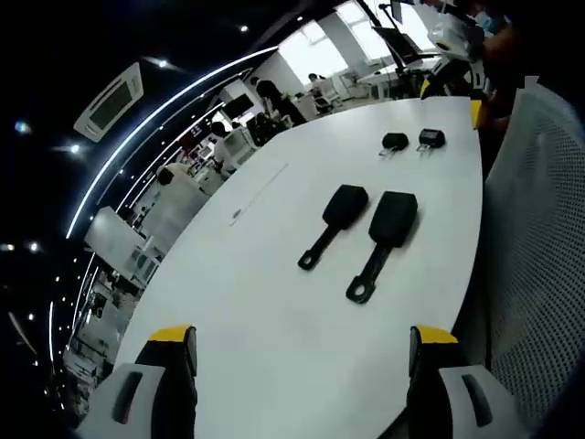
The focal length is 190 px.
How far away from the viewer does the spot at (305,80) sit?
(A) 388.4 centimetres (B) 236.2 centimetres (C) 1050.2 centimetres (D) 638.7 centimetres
A
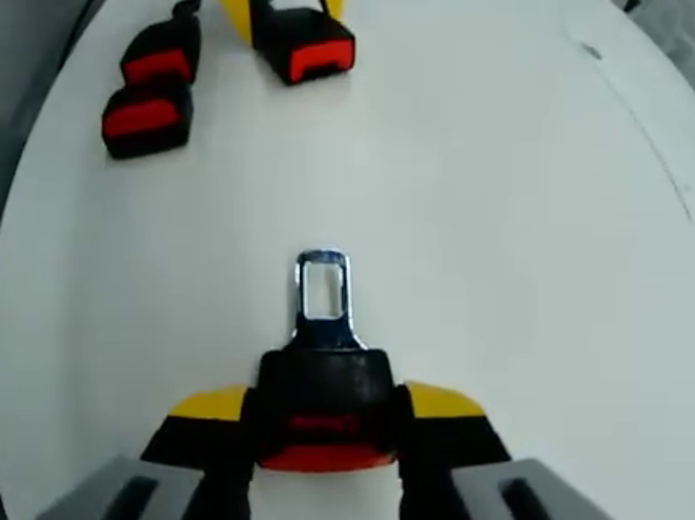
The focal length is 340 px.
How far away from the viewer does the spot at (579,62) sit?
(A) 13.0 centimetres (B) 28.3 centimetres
B
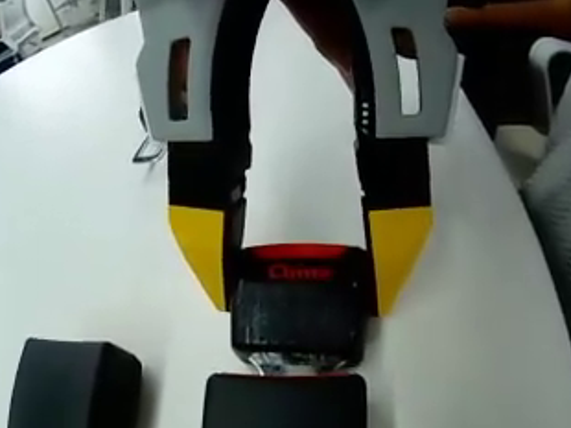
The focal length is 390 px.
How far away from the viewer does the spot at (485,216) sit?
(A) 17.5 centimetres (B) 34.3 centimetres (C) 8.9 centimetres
A
